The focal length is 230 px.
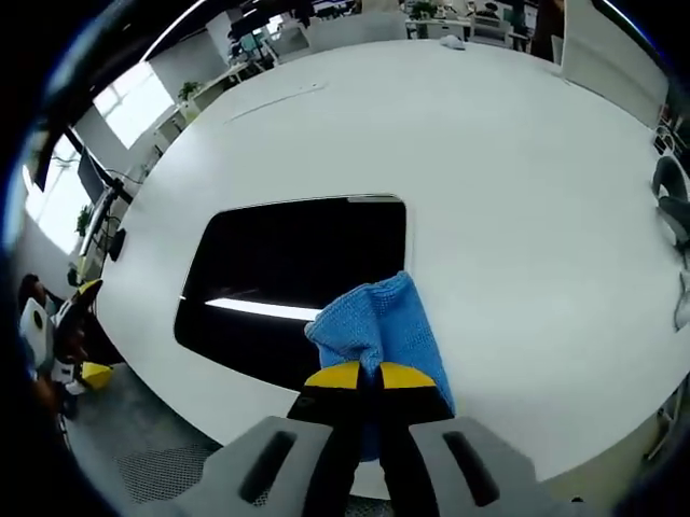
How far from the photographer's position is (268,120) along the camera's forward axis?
1.117 ft

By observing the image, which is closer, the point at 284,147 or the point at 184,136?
the point at 284,147

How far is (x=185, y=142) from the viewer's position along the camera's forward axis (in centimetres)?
47.6

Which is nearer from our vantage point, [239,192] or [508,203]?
[508,203]

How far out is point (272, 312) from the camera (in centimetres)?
16.3

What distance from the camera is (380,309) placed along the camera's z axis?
0.388 feet

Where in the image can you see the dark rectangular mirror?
(291, 283)

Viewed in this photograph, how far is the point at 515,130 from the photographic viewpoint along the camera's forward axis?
21.0 centimetres

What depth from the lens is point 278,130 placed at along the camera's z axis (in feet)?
1.00

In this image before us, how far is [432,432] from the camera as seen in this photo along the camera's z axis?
0.05m

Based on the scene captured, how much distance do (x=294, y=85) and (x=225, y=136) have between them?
21.8 centimetres

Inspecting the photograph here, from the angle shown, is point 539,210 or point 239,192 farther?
point 239,192

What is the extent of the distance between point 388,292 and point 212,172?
1.169ft

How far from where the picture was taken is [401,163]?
211 mm

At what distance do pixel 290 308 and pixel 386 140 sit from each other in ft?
0.67

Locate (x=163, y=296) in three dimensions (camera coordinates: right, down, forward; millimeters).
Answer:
(-248, 43, 210)

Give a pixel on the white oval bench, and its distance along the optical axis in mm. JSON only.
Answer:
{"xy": [507, 183], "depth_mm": 177}

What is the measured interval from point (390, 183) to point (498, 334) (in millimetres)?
156

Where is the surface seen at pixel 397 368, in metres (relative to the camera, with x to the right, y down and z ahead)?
(0.019, 0.049, 0.097)
